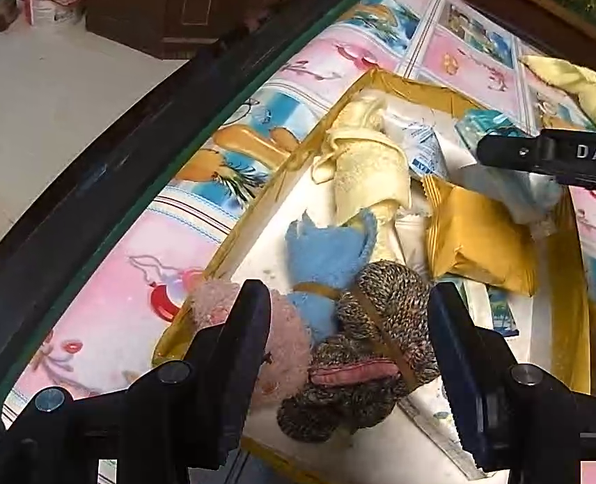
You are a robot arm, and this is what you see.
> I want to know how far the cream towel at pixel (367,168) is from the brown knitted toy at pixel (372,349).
about 0.106 m
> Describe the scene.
A shallow box with yellow edges sits on a colourful patterned cover and holds soft bundles in pink, blue, cream and mottled brown, along with some packets. Black gripper fingers reach in from the bottom of the view. A pale floor is visible at the upper left.
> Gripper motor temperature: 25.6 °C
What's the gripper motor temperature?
25.6 °C
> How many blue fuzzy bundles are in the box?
One
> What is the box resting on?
It is resting on a table cover with a colourful fruit pattern.
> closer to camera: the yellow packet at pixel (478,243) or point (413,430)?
point (413,430)
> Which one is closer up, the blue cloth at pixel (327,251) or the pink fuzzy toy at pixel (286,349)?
the pink fuzzy toy
